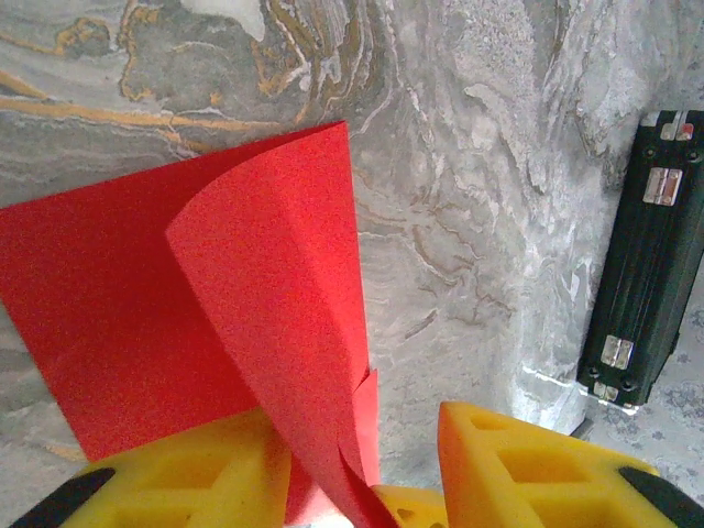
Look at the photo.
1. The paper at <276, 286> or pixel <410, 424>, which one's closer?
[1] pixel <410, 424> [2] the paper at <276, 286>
[2]
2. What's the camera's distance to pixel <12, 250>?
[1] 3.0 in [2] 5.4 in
[1]
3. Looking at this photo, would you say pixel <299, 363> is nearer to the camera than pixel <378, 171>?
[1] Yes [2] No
[1]
